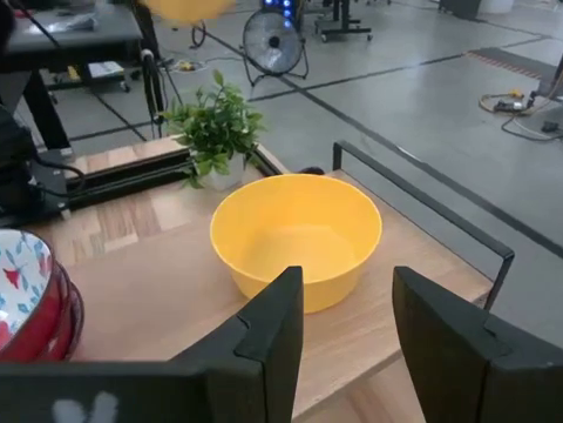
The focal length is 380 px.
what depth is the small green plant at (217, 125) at 0.595 m
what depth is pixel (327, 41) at 4.110 m
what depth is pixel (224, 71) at 3.479 m
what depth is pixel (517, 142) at 2.348 m
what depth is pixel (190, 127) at 0.604 m
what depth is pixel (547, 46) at 3.695 m
